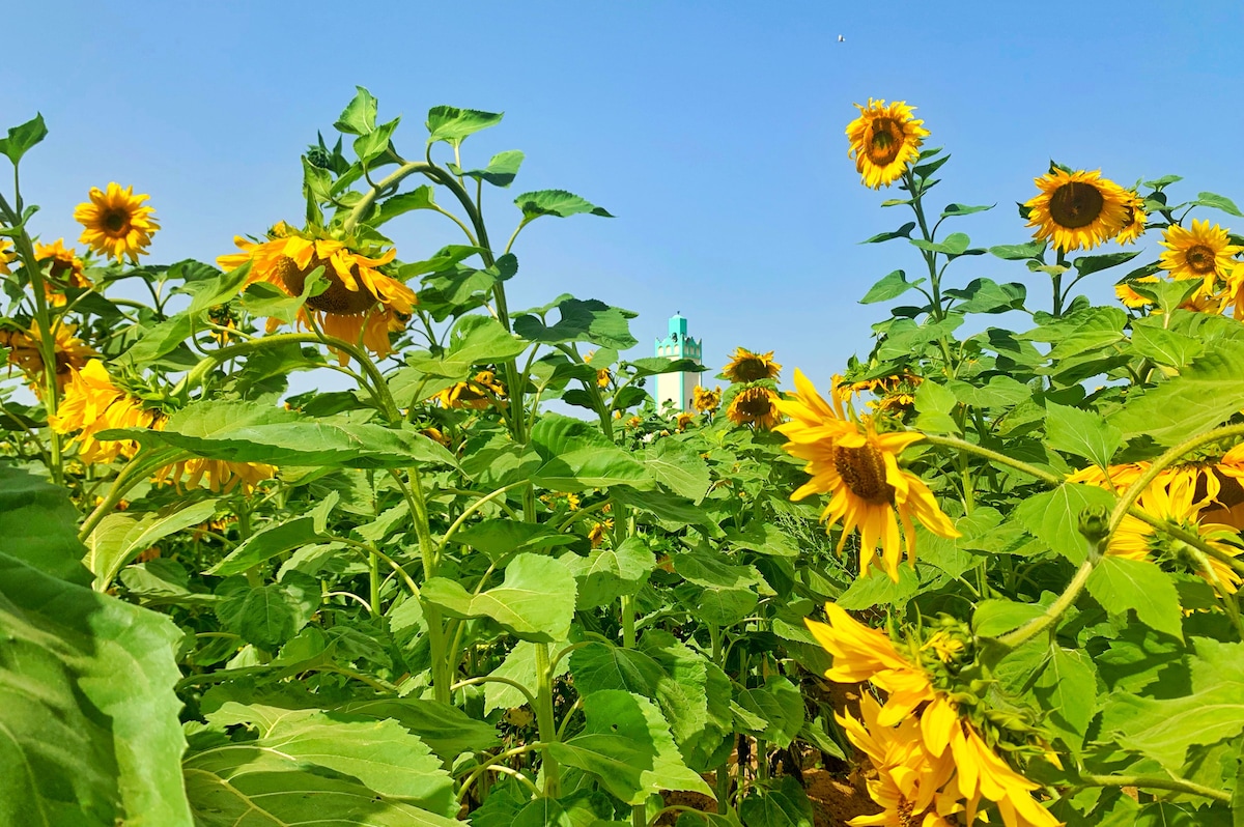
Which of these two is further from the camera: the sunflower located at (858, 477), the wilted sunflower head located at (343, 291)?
The wilted sunflower head
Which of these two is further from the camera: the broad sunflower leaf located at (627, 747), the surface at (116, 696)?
The broad sunflower leaf located at (627, 747)
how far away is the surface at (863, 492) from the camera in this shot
894 mm
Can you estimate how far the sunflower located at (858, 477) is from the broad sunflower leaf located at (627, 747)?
341 mm
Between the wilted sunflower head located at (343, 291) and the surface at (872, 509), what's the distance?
633 mm
